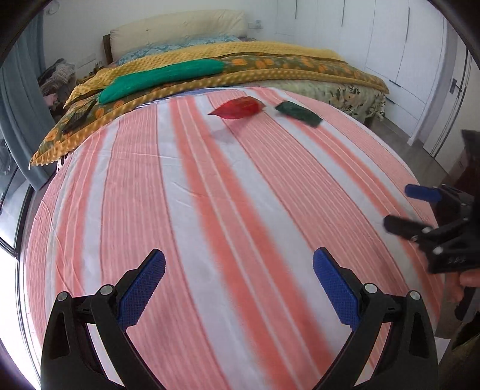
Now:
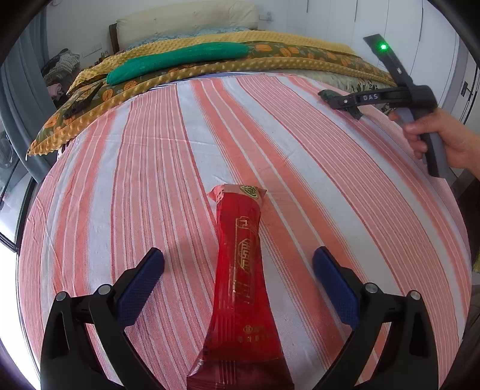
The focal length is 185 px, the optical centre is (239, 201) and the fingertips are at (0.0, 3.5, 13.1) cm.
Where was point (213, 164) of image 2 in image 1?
[177, 175]
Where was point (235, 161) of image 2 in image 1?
[191, 171]
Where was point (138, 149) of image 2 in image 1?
[122, 163]
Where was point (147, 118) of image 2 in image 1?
[131, 136]
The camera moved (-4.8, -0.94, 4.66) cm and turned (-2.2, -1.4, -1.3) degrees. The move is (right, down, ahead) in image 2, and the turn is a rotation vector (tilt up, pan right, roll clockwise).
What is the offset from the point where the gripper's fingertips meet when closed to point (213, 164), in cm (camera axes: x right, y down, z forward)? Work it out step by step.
Same point in image 1: (177, 175)
Lens distortion: too large to triangulate
Depth ~ 16.1 cm
Right of the camera = (x - centre x) * depth / focal length = (213 - 239) * 16.1 / 185 = -2.3 cm
Down from the camera = (y - centre y) * depth / focal length = (164 - 201) * 16.1 / 185 = -3.2 cm
Offset = (right, down, depth) - fingertips = (-2.3, -3.2, 16.1) - (0.0, 3.5, 13.1) = (-2.3, -6.7, 3.0) cm
If I closed now, would that point be between the fingertips? no
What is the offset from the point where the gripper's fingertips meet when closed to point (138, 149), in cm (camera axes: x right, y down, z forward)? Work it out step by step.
Same point in image 1: (122, 163)
Lens distortion: too large to triangulate
Depth ~ 17.7 cm
Right of the camera ~ -11.3 cm
Down from the camera ~ -5.7 cm
Offset = (right, down, depth) - fingertips = (-11.3, -5.7, 17.7) - (0.0, 3.5, 13.1) = (-11.3, -9.2, 4.6) cm
If I closed now, would that point be between the fingertips? no
